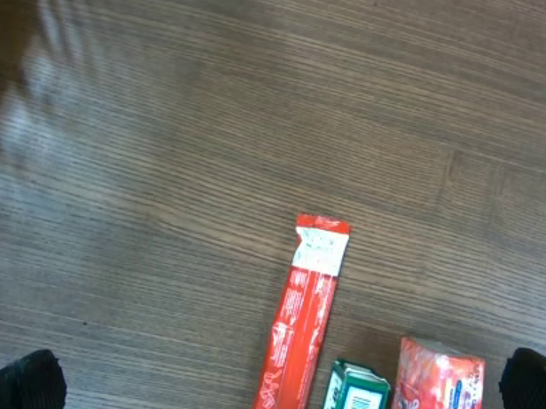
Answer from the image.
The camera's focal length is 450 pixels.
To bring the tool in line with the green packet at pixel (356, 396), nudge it right.
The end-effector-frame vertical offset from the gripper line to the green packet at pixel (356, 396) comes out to 10.8 cm down.
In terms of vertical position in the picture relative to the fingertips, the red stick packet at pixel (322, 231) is further up.
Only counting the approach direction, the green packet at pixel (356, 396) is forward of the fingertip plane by 9.1 cm.
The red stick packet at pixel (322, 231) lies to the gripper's right.
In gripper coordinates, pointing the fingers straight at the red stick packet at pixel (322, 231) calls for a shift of 2.1 cm right and 4.7 cm down.
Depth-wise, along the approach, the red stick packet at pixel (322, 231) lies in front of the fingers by 15.3 cm.
